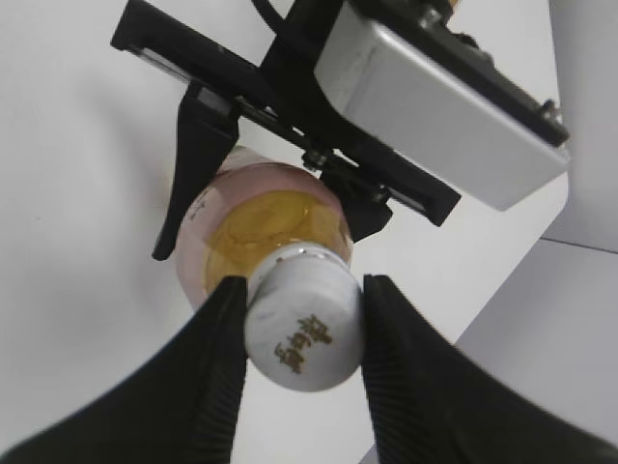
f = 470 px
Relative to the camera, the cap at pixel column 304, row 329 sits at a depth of 4.0in.
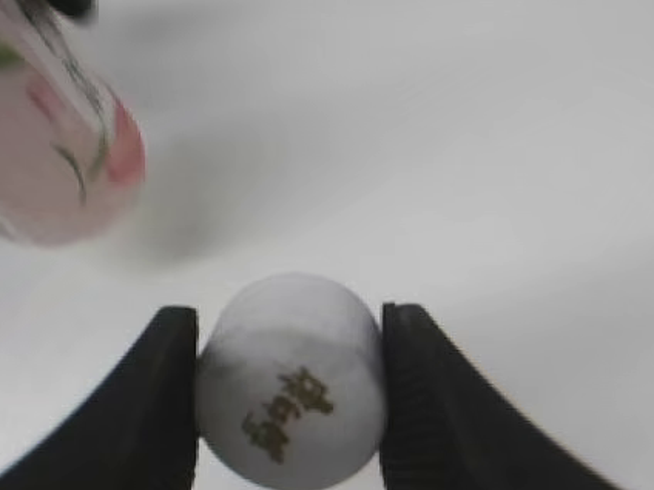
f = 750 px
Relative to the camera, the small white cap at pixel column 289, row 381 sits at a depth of 4.1in.
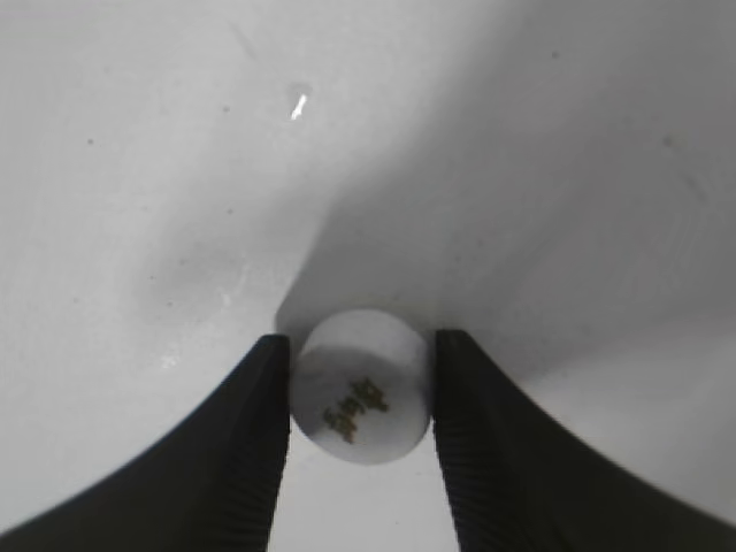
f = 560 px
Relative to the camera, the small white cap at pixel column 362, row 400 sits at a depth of 4.2in.
